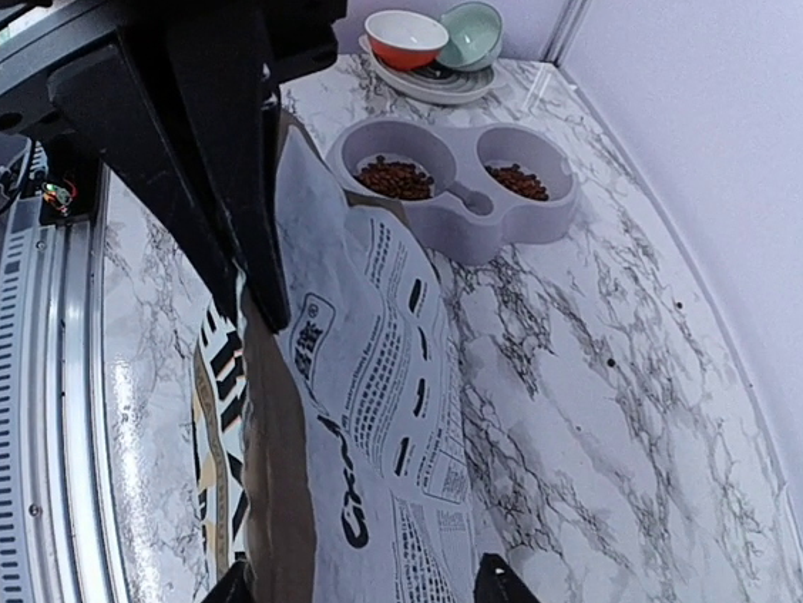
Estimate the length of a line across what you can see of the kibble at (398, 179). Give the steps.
Physical size ≈ 7.9 cm
Edge pixels: (362, 171), (431, 187)
Size in the image = √((431 - 362)² + (187 - 171)²) = 71 px
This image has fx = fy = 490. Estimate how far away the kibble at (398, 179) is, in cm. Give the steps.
Distance = focal length · physical size / size in the image = 490 · 7.9 / 71 = 54.5 cm
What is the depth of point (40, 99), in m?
0.089
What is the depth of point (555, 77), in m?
0.712
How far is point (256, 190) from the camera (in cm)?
10.2
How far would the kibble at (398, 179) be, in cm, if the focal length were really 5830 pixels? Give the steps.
Distance = focal length · physical size / size in the image = 5830 · 7.9 / 71 = 648.7 cm
